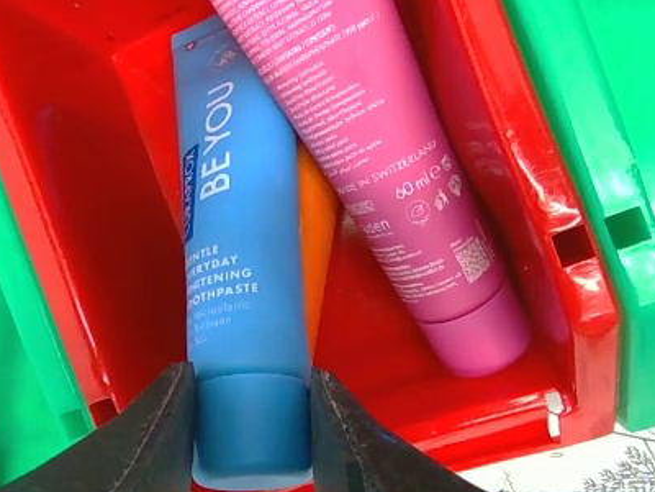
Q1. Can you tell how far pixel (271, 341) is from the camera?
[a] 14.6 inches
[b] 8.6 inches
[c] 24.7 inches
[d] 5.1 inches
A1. [d] 5.1 inches

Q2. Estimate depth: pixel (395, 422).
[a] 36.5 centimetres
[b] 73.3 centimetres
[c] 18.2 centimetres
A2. [c] 18.2 centimetres

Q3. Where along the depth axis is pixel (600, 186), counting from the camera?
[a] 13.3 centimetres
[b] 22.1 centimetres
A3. [a] 13.3 centimetres

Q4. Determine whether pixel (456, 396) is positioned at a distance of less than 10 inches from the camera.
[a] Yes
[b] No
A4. [a] Yes

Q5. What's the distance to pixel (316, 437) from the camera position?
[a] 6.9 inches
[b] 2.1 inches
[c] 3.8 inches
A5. [c] 3.8 inches

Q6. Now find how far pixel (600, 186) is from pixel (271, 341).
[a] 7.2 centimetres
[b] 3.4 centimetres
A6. [a] 7.2 centimetres

